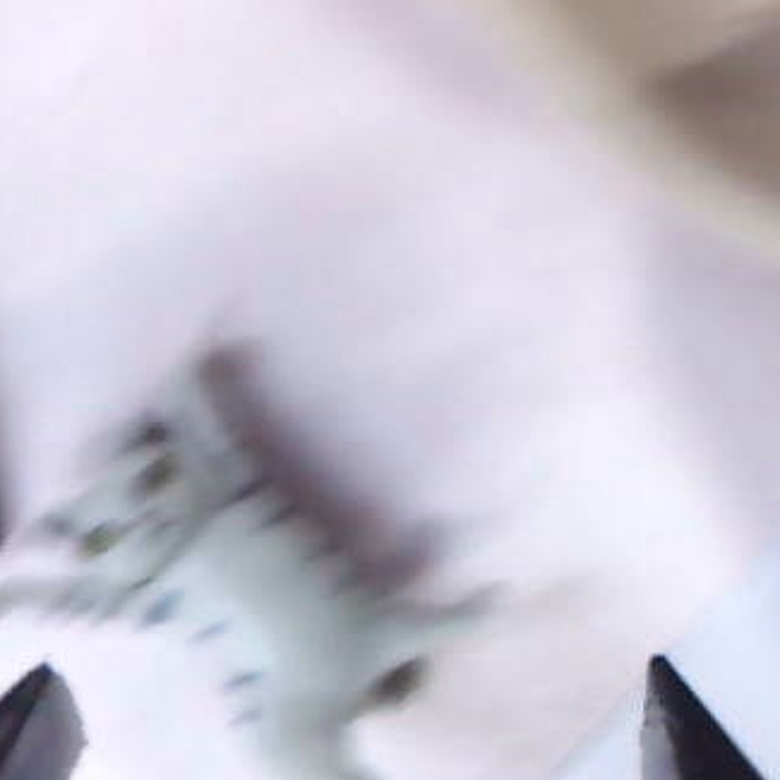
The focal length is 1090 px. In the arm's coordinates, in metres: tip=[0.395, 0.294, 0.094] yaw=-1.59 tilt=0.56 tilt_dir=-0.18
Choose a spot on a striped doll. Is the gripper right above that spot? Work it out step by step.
Striped doll: pixel (250, 596)
Going straight down, the gripper lands at: (368, 509)
Gap right in the picture ≈ -0.016 m
Gap up in the picture ≈ -0.011 m
Picture right, in the arm's axes = (cos(yaw), sin(yaw)) = (cos(-1.59), sin(-1.59)) = (-0.019, -1.000)
Picture up, in the arm's axes = (-sin(yaw), cos(yaw)) = (1.000, -0.019)
Move = gap right × picture right + gap up × picture up = -0.016 × (-0.019, -1.000) + (-0.011) × (1.000, -0.019) = (-0.011, 0.016) m
Goal = tip + move = (0.395, 0.294) + (-0.011, 0.016) = (0.384, 0.310) m
Length of the move = √((-0.011)² + 0.016²) = 0.019 m
Lined up (within 0.02 m)? 0.019 < 0.02, so yes
